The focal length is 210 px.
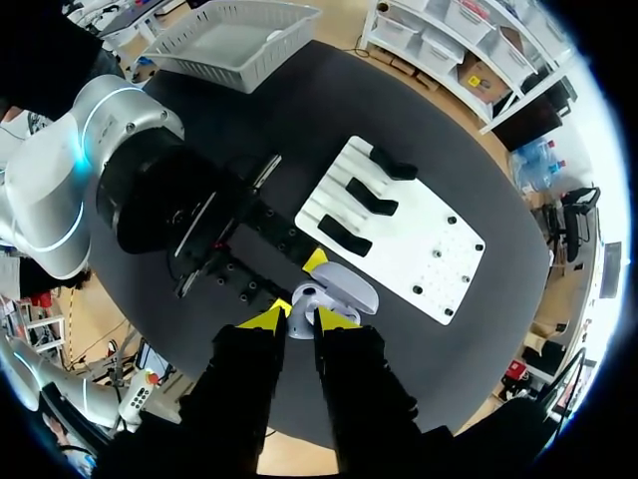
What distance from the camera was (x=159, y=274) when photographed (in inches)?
10.60

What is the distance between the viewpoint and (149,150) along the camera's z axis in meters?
0.070

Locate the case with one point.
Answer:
(347,283)

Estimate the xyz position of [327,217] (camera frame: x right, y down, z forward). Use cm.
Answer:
(2.5, -1.9, 24.7)

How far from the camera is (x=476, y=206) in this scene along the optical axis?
279mm

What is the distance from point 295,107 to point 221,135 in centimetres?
12.4

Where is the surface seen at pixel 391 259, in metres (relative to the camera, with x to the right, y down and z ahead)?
(0.115, 0.037, 0.270)

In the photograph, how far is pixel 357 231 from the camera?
0.891ft

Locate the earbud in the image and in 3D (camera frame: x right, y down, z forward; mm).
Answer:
(302,297), at (-3, 41, 130)

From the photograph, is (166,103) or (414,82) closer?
(166,103)

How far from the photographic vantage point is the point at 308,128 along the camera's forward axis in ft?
0.946

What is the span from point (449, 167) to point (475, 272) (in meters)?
0.186

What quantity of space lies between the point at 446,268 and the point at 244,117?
393mm

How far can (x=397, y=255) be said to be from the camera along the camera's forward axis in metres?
0.270

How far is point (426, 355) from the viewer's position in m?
0.264

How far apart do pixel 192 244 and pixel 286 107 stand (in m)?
0.267

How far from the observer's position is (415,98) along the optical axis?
0.296 m

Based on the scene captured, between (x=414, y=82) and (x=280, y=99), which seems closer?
(x=280, y=99)
